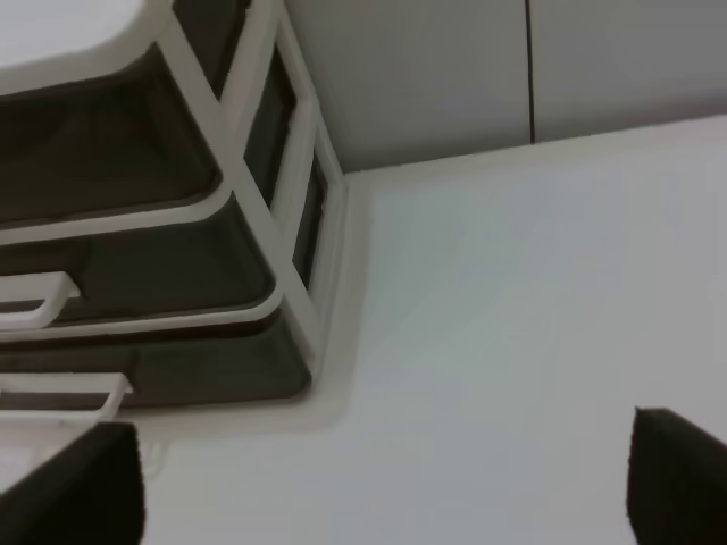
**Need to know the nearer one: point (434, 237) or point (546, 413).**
Point (546, 413)

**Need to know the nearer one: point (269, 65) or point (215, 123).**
Point (215, 123)

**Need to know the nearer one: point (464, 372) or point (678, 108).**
Point (464, 372)

